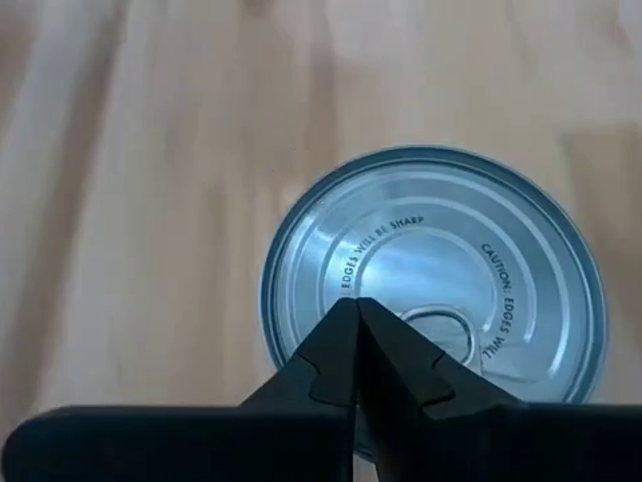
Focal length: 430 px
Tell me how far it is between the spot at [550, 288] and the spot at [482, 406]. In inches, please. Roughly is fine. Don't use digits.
Three inches
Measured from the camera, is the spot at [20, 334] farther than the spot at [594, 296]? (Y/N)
Y
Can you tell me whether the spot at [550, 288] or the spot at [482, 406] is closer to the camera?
The spot at [482, 406]
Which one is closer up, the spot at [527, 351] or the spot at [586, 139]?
The spot at [527, 351]
